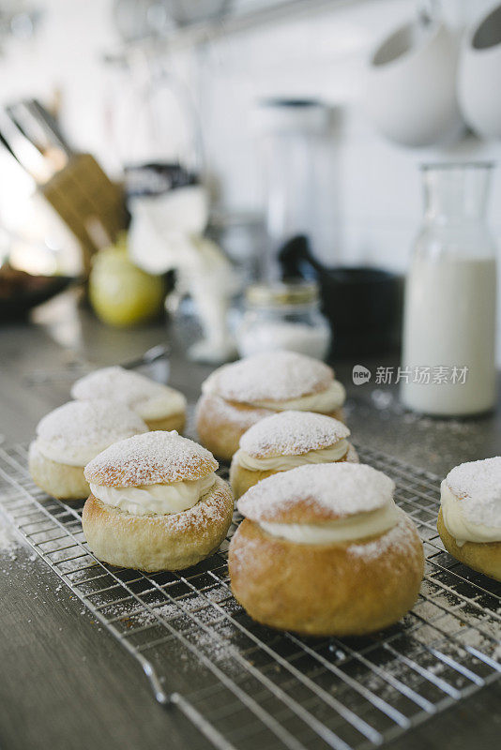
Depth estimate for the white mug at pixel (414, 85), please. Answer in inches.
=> about 36.4 in
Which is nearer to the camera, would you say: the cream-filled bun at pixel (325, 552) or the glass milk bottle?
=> the cream-filled bun
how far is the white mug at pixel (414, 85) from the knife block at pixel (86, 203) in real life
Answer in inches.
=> about 20.7 in
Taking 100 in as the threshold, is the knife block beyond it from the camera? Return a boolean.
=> false
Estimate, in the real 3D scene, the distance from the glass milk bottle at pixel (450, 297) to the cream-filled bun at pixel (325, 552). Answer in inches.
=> about 13.0 in
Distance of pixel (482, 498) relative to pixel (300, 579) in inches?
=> about 4.8 in
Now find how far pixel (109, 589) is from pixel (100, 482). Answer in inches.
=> about 2.6 in
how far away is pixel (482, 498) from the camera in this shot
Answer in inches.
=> about 25.9 in
